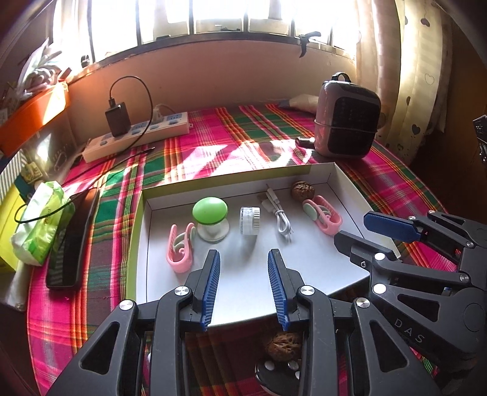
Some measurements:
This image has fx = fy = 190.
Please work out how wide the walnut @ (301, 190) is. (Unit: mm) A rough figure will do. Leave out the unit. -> 28
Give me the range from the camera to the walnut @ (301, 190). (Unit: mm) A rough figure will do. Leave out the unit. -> 203
